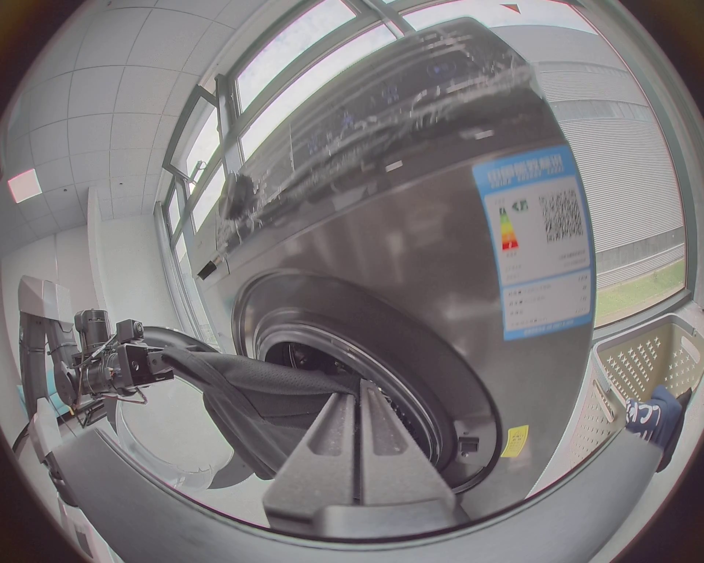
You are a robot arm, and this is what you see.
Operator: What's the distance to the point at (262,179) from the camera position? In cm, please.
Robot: 17.1 centimetres.
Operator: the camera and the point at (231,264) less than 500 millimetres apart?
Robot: Yes.
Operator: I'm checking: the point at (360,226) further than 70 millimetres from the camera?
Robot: Yes.
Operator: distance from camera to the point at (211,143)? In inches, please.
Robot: 56.0 inches.
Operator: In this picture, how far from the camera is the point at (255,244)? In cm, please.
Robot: 20.3 centimetres.
